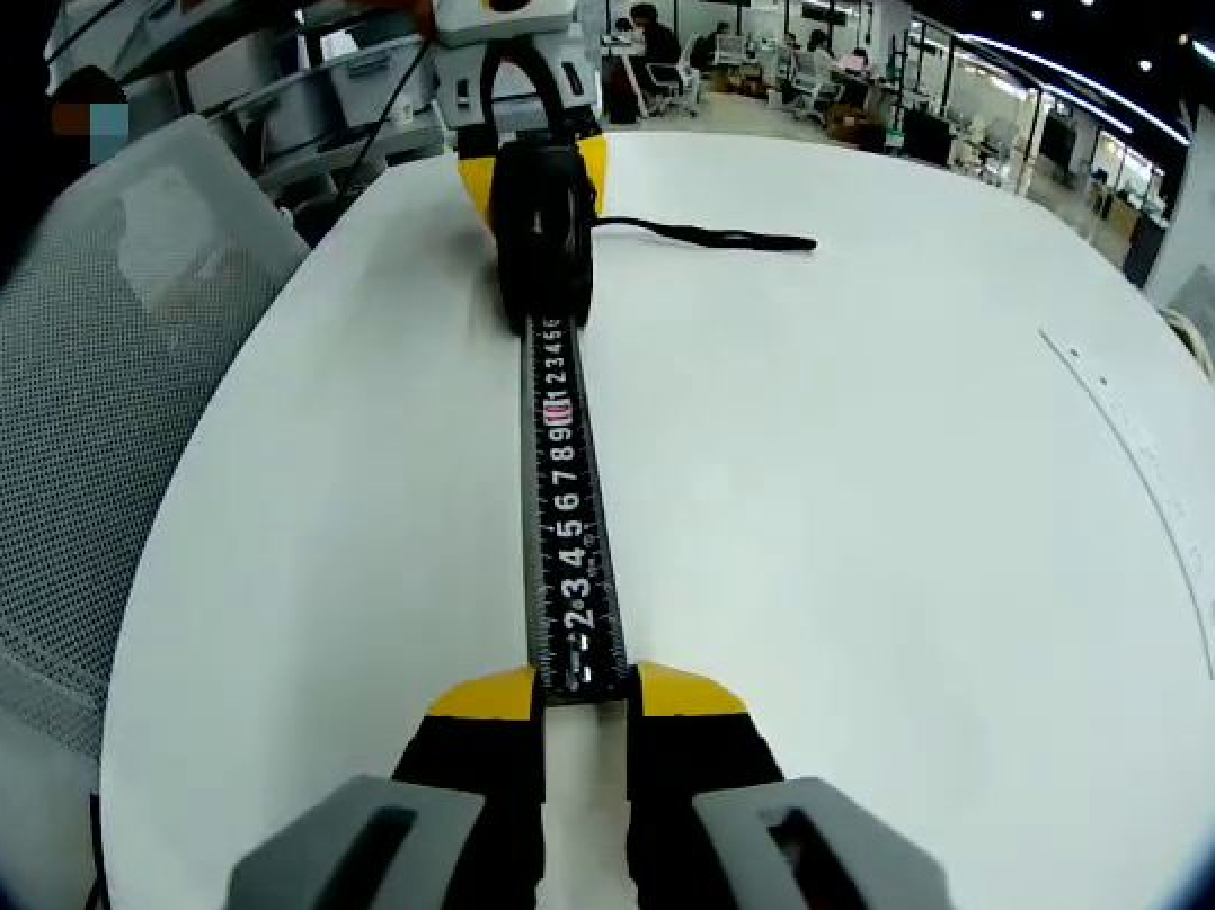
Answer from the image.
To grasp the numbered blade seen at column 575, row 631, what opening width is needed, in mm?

About 24 millimeters

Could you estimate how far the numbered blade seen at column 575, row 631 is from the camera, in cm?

About 12.3 centimeters

